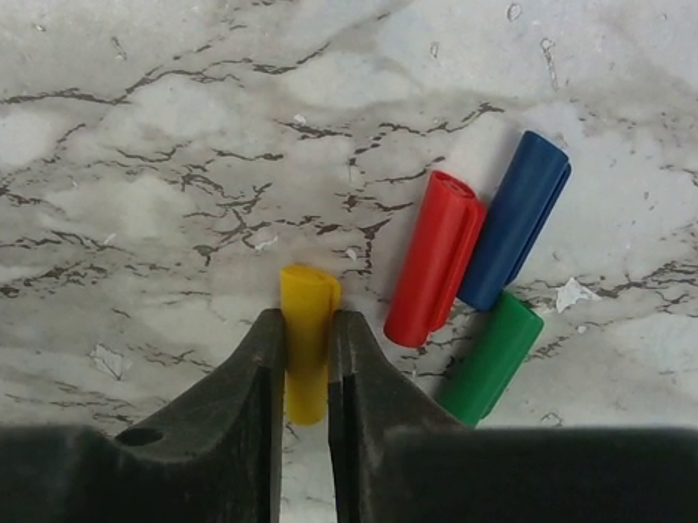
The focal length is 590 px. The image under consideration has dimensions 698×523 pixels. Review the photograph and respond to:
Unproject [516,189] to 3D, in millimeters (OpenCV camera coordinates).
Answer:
(37, -16, 131)

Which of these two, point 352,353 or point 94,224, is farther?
point 94,224

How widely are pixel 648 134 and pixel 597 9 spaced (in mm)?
31

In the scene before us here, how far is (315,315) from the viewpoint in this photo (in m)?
0.14

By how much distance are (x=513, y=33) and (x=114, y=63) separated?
0.296 ft

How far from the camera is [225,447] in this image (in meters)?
0.07

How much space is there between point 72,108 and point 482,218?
0.10 meters

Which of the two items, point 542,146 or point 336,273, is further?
point 336,273

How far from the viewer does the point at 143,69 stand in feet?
0.43

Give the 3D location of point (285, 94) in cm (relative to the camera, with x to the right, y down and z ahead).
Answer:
(-1.5, -3.8, 13.4)

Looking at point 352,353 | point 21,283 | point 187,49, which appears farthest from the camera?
point 21,283

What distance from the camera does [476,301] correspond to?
13.9 centimetres

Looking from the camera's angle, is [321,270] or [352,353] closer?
[352,353]

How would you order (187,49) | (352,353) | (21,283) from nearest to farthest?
1. (352,353)
2. (187,49)
3. (21,283)

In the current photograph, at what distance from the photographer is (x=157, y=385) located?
0.524 ft

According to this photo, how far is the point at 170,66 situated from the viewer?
0.433 feet

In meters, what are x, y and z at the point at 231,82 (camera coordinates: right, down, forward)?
(-0.027, -0.041, 0.133)

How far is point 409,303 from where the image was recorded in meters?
0.14

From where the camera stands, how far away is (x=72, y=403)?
162 millimetres

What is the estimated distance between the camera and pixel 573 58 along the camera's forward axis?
130mm

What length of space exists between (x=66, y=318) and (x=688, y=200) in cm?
15.9

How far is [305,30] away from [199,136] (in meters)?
0.04

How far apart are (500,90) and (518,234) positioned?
0.03m
